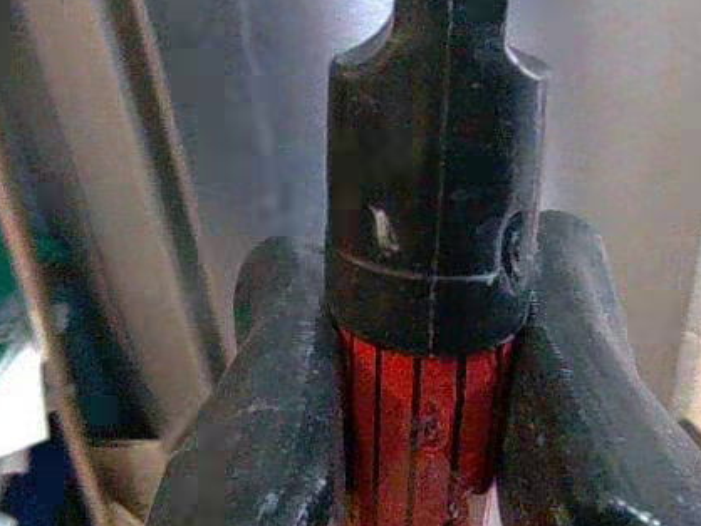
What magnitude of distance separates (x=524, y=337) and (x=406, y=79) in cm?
3.0

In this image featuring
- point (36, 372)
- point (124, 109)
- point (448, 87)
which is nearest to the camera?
point (448, 87)

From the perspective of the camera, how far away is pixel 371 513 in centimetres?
8.5

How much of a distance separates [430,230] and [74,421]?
0.674 m

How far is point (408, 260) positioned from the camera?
65mm

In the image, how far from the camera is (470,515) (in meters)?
0.084

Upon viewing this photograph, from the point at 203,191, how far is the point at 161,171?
0.024 meters

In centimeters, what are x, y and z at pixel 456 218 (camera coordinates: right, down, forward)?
(1.0, -0.4, 6.3)

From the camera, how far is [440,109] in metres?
0.061

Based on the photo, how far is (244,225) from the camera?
38.3 cm

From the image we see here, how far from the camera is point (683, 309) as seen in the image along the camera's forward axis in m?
0.781

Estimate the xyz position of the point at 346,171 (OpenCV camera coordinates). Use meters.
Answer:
(0.000, -0.009, 0.067)

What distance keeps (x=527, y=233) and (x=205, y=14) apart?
0.288 m

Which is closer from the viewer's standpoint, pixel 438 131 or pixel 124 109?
pixel 438 131

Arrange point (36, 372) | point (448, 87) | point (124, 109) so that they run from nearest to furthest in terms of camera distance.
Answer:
point (448, 87)
point (124, 109)
point (36, 372)

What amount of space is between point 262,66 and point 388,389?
0.982ft

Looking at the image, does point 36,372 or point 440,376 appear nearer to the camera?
point 440,376

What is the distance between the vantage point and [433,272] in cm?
6.5

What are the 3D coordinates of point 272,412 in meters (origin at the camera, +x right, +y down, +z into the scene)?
(-0.007, 0.014, 0.063)

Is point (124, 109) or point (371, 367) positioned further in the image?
point (124, 109)

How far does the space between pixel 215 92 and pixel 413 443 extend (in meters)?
0.293

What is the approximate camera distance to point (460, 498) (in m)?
0.081

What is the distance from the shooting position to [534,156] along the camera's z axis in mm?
64
